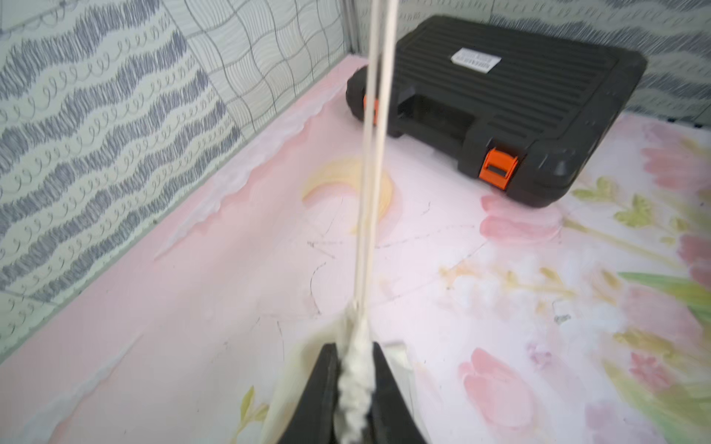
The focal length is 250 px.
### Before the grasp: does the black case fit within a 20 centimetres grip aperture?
no

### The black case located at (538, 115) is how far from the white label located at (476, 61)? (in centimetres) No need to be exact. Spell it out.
fifteen centimetres

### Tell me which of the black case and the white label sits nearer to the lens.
the black case

